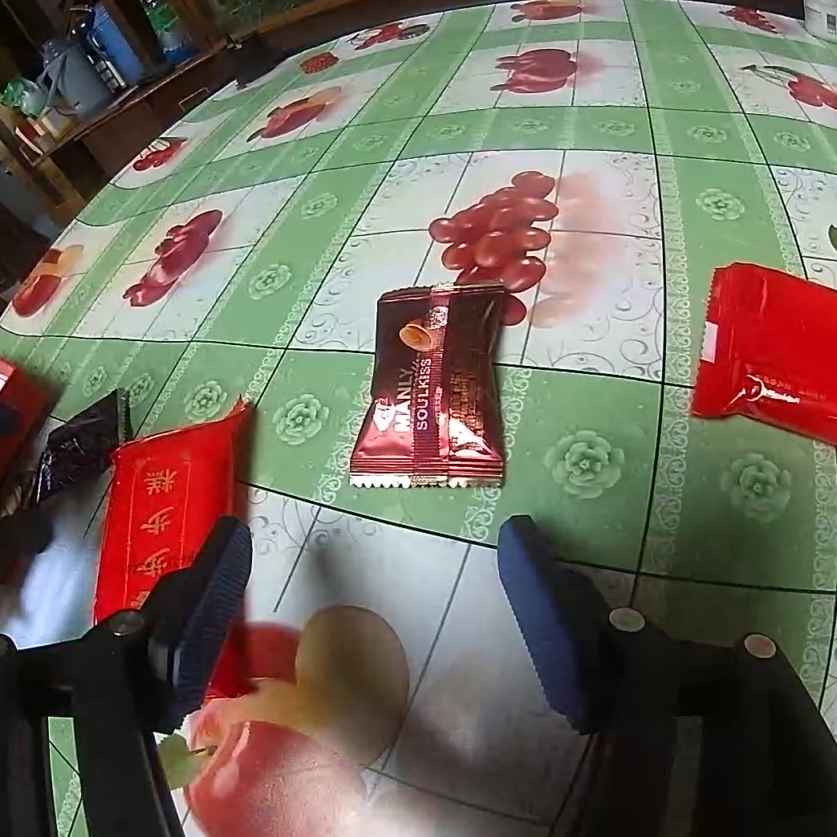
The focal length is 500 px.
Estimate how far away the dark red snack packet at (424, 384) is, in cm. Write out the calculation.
Real span ≈ 4.1 cm
Opposite edges: (371, 379), (498, 392)
Apparent span = sqrt((498 - 371)^2 + (392 - 379)^2) = 128 px
Distance = focal length * real span / apparent span = 500 * 4.1 / 128 = 16.0 cm
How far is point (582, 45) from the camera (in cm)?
28.6
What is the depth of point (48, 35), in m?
1.32
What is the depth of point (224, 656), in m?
0.13
